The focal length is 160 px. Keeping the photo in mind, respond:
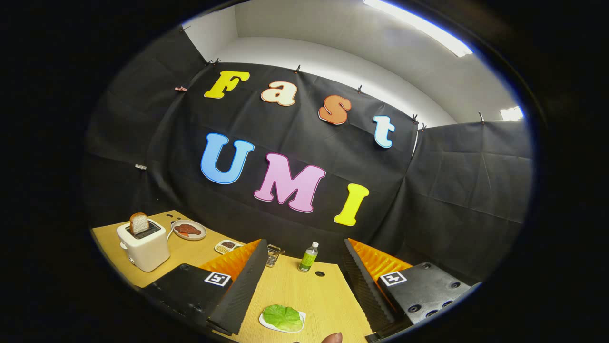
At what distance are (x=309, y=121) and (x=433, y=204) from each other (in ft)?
3.103

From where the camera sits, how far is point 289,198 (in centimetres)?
84.7

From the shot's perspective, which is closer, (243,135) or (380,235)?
(243,135)

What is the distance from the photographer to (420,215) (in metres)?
0.766

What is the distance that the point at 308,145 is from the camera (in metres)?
0.860

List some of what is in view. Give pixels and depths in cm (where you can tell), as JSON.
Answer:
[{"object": "round plate", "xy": [189, 229], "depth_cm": 59.3}, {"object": "white toaster", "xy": [143, 246]}, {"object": "small green bottle", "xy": [309, 257], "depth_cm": 63.0}, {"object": "small white tray", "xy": [302, 317]}, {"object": "leafy greens", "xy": [283, 316]}]

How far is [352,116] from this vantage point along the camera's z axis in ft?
2.971

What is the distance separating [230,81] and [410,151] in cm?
143.3

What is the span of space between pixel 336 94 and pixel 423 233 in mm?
1151

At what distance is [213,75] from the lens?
2.520 ft

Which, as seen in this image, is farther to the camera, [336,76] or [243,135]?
[336,76]

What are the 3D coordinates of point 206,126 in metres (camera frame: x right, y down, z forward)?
(-0.643, -0.367, 0.774)

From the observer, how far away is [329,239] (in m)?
0.879

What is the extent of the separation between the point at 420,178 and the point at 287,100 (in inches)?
41.38

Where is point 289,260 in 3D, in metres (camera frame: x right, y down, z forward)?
(-0.108, 0.512, 0.728)

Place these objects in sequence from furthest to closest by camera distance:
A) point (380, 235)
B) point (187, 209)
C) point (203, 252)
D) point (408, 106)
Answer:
point (408, 106) > point (380, 235) > point (187, 209) > point (203, 252)

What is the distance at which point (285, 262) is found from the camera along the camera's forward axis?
0.700 metres

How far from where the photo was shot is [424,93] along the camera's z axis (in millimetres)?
1099
